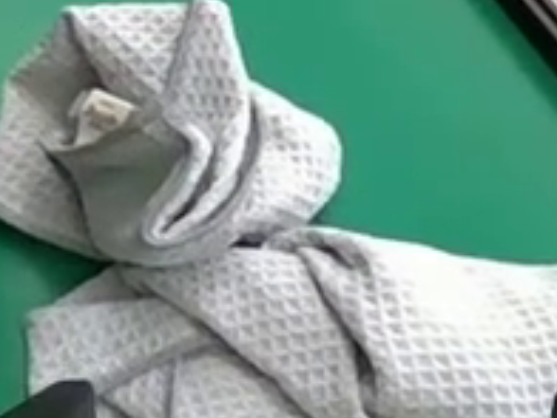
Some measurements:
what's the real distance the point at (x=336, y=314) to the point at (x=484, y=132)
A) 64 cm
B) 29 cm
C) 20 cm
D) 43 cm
C
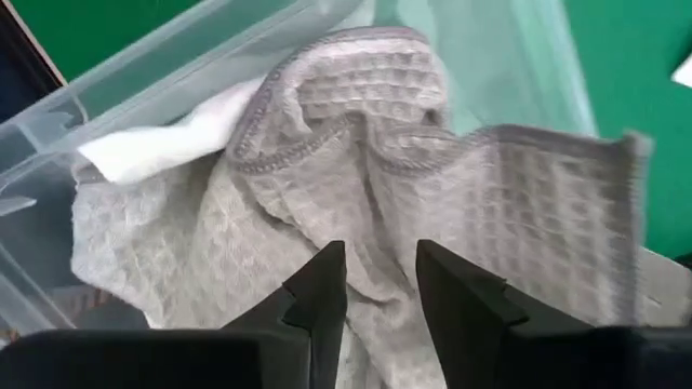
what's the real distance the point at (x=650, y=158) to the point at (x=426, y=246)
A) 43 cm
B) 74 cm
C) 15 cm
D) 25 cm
D
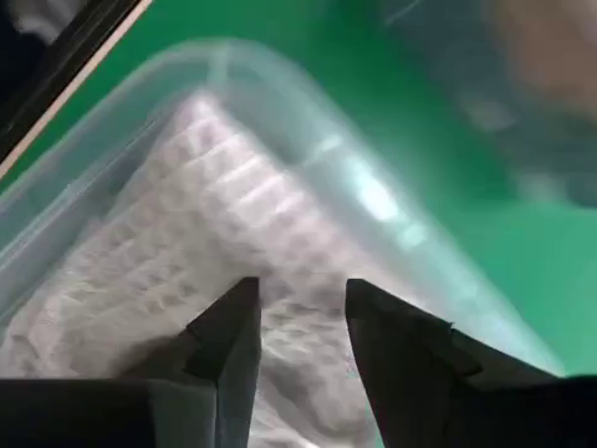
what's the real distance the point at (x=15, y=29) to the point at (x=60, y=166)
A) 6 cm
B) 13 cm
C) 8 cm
C
